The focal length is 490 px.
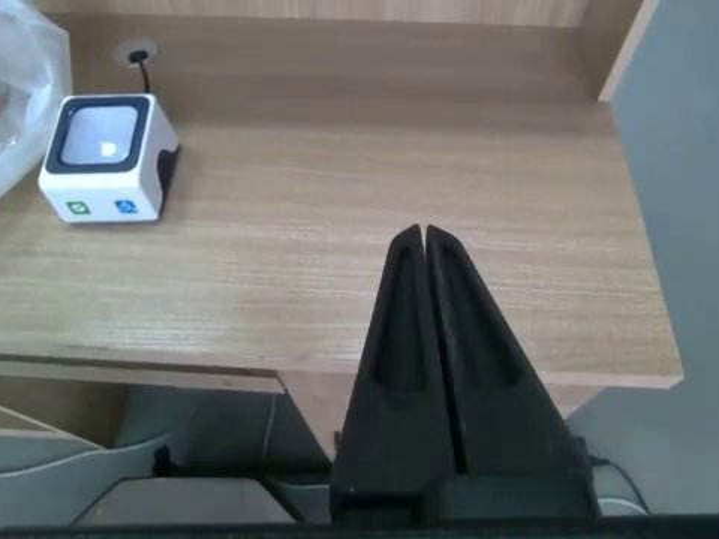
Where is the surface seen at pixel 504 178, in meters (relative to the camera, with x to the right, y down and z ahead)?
(0.150, -0.094, 0.500)

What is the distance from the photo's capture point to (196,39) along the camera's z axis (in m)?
0.624

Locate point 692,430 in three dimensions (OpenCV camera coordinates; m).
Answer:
(0.748, 0.361, 1.062)

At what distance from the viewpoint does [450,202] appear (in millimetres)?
487

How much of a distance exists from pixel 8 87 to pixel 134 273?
0.766 feet

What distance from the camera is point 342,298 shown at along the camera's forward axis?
0.437m

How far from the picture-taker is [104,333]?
0.427 metres

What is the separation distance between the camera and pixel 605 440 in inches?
41.67

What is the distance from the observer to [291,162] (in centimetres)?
51.8

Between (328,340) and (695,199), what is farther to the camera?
(695,199)

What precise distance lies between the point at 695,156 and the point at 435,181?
135.3 cm

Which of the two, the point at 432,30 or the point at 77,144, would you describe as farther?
the point at 432,30

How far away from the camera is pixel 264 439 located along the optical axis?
1.062 metres

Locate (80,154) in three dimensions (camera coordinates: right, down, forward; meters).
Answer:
(-0.254, -0.105, 0.459)

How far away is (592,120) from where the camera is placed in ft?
1.768

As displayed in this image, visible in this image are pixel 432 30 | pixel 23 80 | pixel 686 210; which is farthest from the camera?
pixel 686 210

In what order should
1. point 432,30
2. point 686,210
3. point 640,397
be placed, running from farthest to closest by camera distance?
point 686,210, point 640,397, point 432,30

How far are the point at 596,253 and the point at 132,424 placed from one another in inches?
40.24

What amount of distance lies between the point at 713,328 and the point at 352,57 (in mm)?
1132

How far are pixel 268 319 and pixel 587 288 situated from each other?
0.937 ft

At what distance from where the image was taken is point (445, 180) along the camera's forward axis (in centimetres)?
50.2

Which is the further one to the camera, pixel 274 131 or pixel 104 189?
pixel 274 131

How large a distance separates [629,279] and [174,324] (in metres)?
0.409
